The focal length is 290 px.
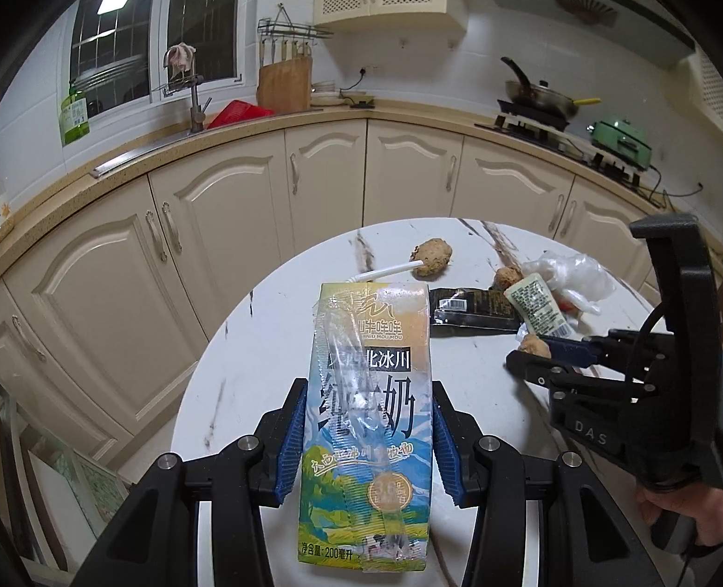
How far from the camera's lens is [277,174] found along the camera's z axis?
84.0 centimetres

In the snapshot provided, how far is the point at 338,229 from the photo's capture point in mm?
1215

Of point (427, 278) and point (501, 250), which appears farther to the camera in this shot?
point (501, 250)

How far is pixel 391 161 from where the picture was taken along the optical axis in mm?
1097

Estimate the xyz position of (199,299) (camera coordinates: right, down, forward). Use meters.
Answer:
(-0.482, 0.012, 0.777)

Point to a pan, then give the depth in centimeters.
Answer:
[537,95], 72.4 centimeters

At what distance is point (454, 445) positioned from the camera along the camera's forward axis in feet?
0.255

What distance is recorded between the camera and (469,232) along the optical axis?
1.098ft

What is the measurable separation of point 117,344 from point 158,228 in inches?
12.94

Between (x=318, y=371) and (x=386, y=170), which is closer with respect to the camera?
(x=318, y=371)

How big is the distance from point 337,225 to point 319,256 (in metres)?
0.960

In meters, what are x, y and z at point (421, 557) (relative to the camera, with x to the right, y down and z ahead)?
(0.020, 0.087, 0.066)

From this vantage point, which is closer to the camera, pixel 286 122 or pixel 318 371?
pixel 318 371

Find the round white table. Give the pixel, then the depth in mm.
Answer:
[254,362], 181 mm

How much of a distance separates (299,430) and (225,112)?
1.154 metres

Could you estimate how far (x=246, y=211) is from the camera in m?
0.802

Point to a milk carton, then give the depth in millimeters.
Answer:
[368,422], 96 millimeters

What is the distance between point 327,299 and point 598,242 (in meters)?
1.049

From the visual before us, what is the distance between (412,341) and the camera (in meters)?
0.112

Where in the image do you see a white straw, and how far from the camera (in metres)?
[389, 271], 0.252 metres

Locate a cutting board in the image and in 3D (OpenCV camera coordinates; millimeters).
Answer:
[284, 83], at (-300, -827, 901)

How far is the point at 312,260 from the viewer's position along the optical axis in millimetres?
276
